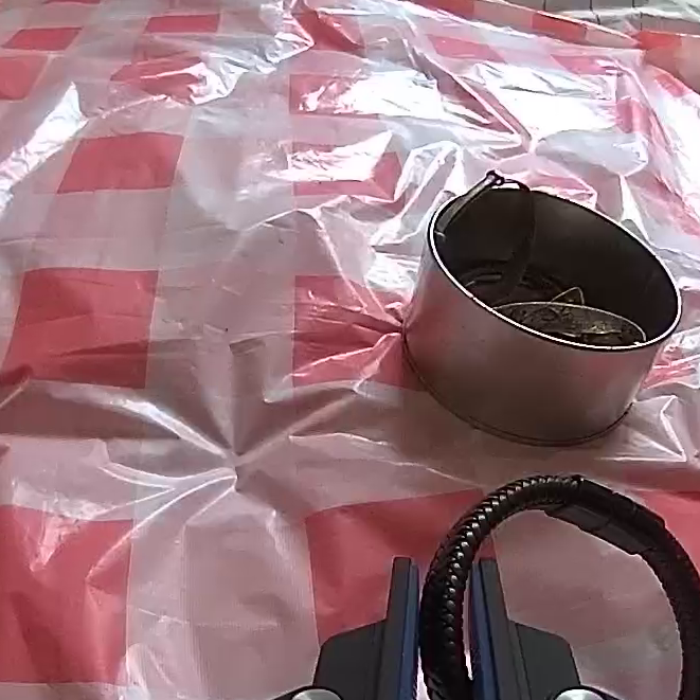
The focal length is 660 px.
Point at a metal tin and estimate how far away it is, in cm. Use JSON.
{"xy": [518, 381], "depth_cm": 21.5}
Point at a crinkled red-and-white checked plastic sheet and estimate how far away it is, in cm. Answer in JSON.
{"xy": [12, 429], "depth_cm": 18.8}
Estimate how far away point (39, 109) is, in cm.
28.0
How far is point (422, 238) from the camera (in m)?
0.294
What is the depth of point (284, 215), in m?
0.268
